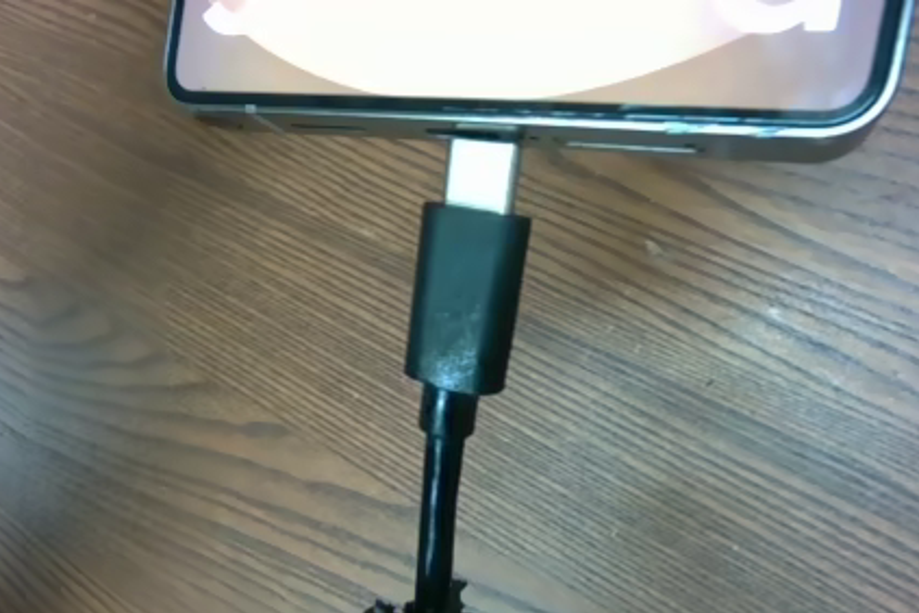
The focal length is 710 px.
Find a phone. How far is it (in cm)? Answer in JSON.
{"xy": [757, 79], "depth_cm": 6.1}
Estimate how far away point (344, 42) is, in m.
0.076
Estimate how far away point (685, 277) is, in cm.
26.3
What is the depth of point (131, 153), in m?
0.360
